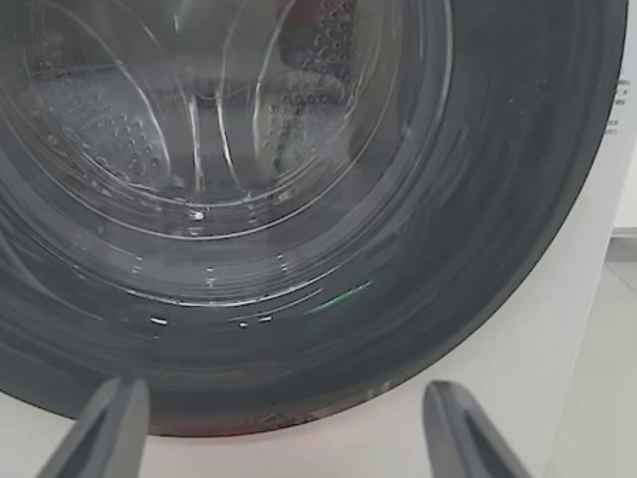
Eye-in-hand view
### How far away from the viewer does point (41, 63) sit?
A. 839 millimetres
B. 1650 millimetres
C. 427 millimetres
C

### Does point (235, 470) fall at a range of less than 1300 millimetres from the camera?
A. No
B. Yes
B

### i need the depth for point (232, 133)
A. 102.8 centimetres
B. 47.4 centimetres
B

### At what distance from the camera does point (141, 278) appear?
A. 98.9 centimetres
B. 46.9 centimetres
B

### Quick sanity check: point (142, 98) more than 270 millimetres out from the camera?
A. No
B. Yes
B

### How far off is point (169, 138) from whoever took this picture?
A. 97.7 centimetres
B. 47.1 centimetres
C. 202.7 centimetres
B

